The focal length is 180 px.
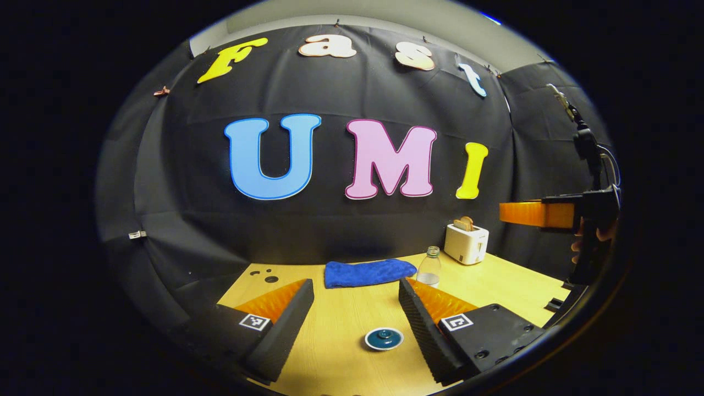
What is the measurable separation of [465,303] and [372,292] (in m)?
0.499

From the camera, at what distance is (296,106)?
19.10 inches

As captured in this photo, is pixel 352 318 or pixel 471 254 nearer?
pixel 352 318

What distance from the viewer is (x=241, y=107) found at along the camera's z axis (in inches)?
17.19

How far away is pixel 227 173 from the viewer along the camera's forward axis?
0.489 m

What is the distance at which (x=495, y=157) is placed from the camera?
0.702m

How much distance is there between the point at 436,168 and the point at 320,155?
0.459 metres

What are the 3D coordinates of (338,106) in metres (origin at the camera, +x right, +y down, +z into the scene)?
(-0.047, -0.379, 0.516)

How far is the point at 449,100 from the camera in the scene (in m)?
0.583

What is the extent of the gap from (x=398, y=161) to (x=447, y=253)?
555mm

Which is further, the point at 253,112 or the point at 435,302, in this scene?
the point at 253,112

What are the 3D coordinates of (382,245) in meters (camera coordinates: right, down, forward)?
(0.124, 0.190, 0.696)

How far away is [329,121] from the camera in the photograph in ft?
1.718

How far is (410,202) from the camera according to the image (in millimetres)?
661

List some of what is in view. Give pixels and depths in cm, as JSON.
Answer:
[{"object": "bench", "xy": [341, 330], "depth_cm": 33.6}]

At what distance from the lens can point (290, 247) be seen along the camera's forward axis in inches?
25.01

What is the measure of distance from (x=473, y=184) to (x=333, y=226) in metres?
0.686

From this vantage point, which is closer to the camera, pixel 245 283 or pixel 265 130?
pixel 265 130
